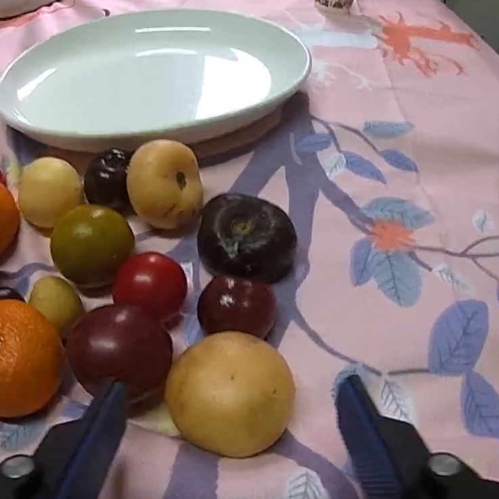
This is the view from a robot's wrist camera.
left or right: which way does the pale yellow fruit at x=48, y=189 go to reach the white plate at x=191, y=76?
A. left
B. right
B.
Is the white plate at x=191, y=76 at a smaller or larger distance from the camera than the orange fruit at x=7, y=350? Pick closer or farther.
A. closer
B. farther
B.
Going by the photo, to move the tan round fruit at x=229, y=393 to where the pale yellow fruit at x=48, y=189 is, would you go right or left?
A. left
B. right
A.
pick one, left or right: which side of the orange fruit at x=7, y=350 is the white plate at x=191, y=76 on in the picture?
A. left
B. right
B.
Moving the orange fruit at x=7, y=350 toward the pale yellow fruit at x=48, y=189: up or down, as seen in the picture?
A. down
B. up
B.
